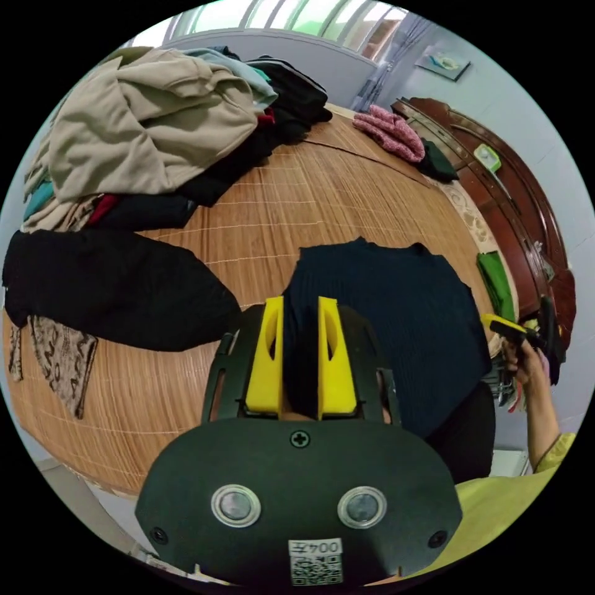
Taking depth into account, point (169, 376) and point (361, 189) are 609 mm apart.
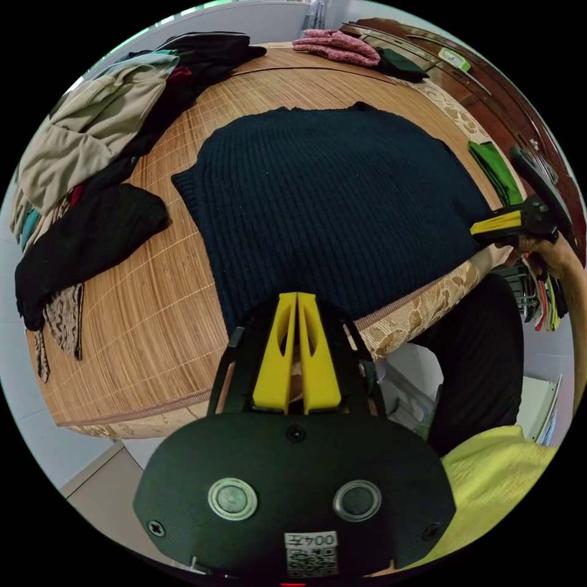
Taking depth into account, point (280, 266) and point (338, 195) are 118 mm apart.
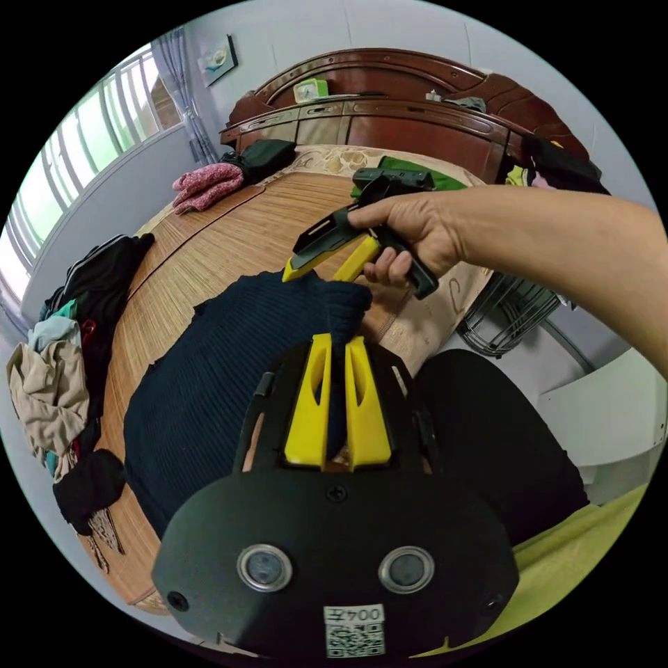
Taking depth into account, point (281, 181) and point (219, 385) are 963 mm apart.
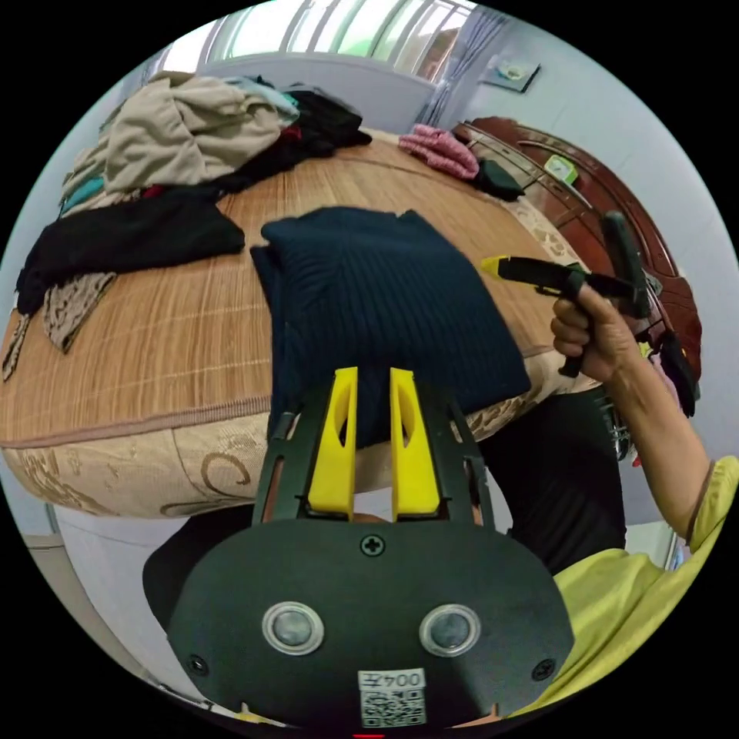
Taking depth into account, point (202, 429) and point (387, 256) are 282 mm apart.
